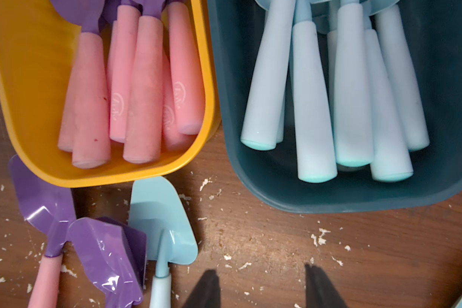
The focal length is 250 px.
Input: The shovel seen at (158,216) is where the yellow box seen at (30,38) has to end up. Which way does it move, left or right?
Output: right
Input: For the shovel seen at (158,216) to reach the yellow box seen at (30,38), which vertical direction in the image does it need to move?
Output: up
